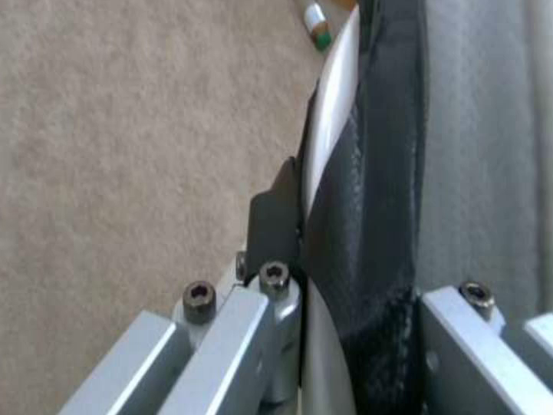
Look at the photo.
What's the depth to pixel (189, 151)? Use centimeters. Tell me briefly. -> From the viewpoint of this photo, pixel (189, 151) is 62.3 centimeters away.
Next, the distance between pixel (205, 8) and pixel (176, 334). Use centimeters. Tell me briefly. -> A straight line from pixel (205, 8) to pixel (176, 334) would be 79.2 centimeters long.
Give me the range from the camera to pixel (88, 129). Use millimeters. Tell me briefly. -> The camera sees pixel (88, 129) at a depth of 530 millimeters.
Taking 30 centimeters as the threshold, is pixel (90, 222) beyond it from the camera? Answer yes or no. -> Yes.
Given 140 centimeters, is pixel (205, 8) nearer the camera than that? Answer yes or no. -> Yes.
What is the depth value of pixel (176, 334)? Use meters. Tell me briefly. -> Pixel (176, 334) is at a depth of 0.082 meters.
